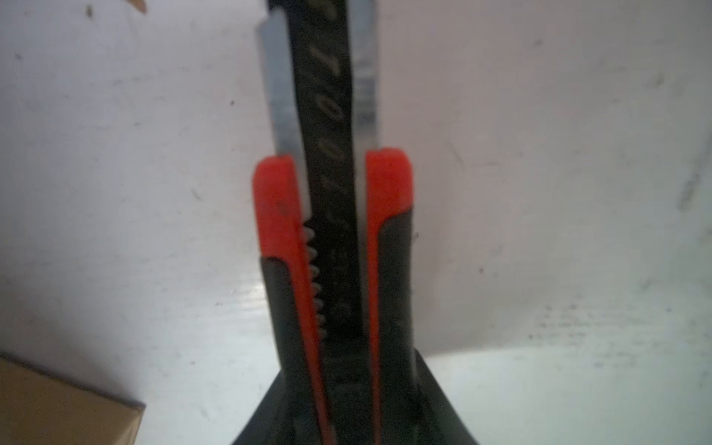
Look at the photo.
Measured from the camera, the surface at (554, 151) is 7 cm away.
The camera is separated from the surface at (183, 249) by 9 cm.
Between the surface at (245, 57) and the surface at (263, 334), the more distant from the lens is the surface at (263, 334).
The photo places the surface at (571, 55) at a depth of 7 cm.
